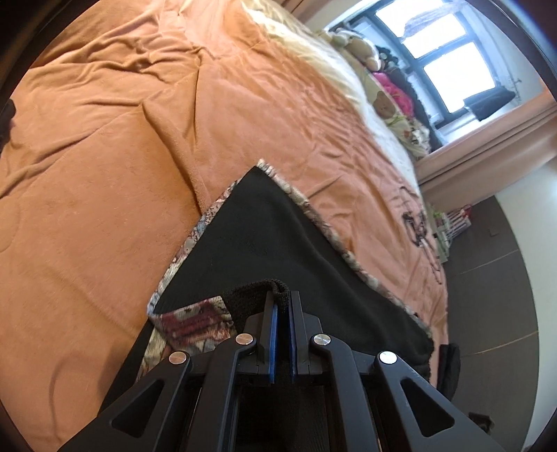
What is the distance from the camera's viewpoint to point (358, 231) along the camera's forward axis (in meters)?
0.362

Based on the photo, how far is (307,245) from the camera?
0.239m

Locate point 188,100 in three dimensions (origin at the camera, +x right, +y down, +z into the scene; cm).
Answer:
(-11.7, -18.0, 21.2)

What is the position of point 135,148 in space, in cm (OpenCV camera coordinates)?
(-14.2, -9.1, 16.2)

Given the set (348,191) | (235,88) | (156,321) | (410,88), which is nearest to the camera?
(156,321)

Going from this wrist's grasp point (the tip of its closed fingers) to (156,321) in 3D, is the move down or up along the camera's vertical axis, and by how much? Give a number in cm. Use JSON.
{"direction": "down", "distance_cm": 2.0}

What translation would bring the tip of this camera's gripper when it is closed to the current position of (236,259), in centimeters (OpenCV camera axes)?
(-3.9, -1.9, 5.6)

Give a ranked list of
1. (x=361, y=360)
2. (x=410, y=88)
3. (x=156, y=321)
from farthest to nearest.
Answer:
1. (x=410, y=88)
2. (x=156, y=321)
3. (x=361, y=360)

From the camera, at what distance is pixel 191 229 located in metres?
0.176

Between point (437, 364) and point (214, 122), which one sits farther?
point (437, 364)

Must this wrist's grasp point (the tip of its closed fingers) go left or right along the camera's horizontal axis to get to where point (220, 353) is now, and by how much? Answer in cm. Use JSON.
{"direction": "left", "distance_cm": 2.1}

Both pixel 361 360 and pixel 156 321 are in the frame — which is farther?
pixel 156 321

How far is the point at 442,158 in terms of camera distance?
1172 mm

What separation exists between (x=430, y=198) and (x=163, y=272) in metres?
1.885

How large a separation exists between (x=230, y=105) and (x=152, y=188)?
0.172 meters

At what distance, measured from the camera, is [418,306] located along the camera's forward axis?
475mm

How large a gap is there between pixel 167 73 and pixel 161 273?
0.910 ft

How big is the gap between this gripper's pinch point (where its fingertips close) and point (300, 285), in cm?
9.2

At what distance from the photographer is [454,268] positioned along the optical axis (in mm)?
1350

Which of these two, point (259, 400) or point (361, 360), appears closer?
point (361, 360)

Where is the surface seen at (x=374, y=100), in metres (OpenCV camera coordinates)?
(0.624, -0.937, 1.104)

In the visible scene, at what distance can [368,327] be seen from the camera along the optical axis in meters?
0.253

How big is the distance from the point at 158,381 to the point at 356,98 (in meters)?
0.886

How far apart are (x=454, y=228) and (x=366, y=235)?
64.03 inches

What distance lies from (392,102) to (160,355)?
1.641m

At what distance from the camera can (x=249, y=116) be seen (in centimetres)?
26.7

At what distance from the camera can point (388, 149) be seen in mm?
853
